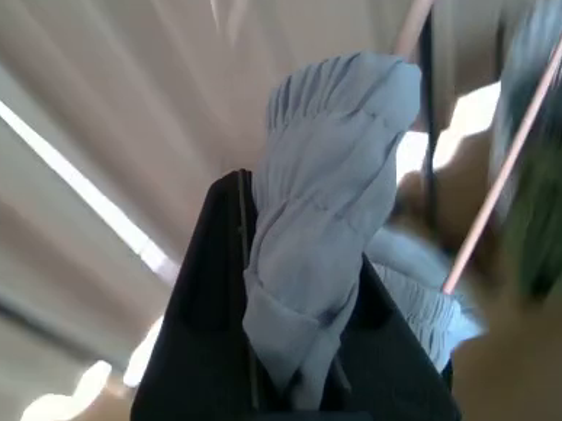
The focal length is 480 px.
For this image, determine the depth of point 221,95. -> About 0.833 metres.
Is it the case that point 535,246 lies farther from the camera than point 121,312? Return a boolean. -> False
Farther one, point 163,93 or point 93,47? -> Point 163,93.
